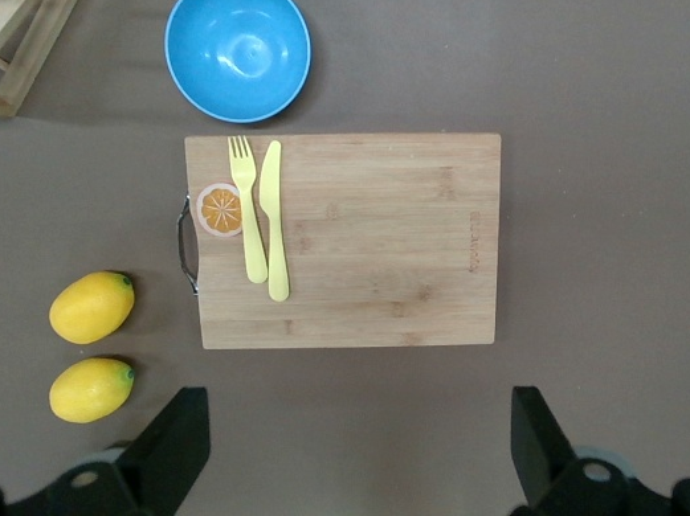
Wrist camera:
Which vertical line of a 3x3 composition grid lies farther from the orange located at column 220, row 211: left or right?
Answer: Right
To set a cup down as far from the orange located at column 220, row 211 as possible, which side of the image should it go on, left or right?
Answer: Right
